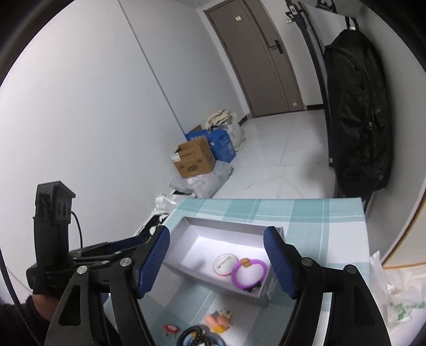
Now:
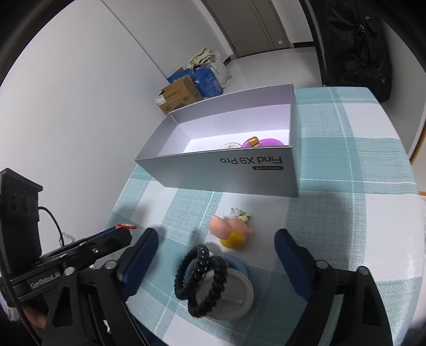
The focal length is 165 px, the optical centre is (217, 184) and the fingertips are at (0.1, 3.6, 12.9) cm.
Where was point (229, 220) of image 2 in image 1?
[218, 316]
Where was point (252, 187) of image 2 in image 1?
[237, 296]
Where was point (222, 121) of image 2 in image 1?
[226, 234]
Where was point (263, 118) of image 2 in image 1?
[257, 241]
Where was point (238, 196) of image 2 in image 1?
[227, 298]
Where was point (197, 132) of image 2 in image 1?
[205, 233]
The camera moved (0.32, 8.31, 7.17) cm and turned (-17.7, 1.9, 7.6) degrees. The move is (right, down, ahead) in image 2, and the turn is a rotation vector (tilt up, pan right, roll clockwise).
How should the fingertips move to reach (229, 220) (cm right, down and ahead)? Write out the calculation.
Same point in image 1: (218, 316)
Lens distortion: too large to triangulate
Depth ≈ 13.7 cm
Right of the camera = (x - centre x) * depth / focal length = (229 - 217) * 13.7 / 165 = 1.0 cm
Down from the camera = (y - centre y) * depth / focal length = (220 - 184) * 13.7 / 165 = 3.0 cm
From the fingertips = (right, down, depth) - fingertips = (1.0, 3.0, 13.7) - (0.1, 3.6, 12.9) = (0.9, -0.6, 0.8) cm
Between the fingers? maybe
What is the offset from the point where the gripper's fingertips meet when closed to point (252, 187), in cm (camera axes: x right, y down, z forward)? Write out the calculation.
Same point in image 1: (237, 296)
Lens distortion: too large to triangulate
Depth ≈ 14.8 cm
Right of the camera = (x - centre x) * depth / focal length = (252 - 217) * 14.8 / 165 = 3.1 cm
Down from the camera = (y - centre y) * depth / focal length = (187 - 184) * 14.8 / 165 = 0.3 cm
From the fingertips = (right, down, depth) - fingertips = (3.1, 0.3, 14.8) - (0.1, 3.6, 12.9) = (3.0, -3.3, 1.9) cm
Between the fingers? no
